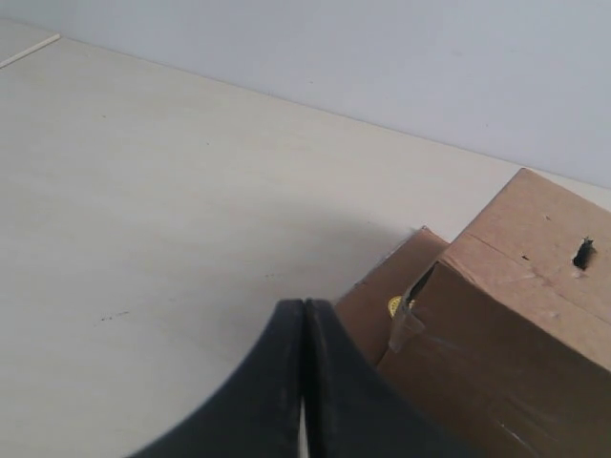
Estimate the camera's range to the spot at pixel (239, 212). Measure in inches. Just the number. 17.3
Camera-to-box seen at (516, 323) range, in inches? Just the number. 10.1
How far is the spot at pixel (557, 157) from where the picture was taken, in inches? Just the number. 26.9
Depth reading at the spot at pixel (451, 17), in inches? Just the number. 23.0
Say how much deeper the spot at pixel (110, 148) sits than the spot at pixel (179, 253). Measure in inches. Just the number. 3.7
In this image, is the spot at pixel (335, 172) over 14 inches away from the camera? Yes.
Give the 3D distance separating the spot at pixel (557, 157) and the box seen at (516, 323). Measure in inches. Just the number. 20.2
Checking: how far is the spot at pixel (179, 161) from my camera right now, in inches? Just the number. 19.0
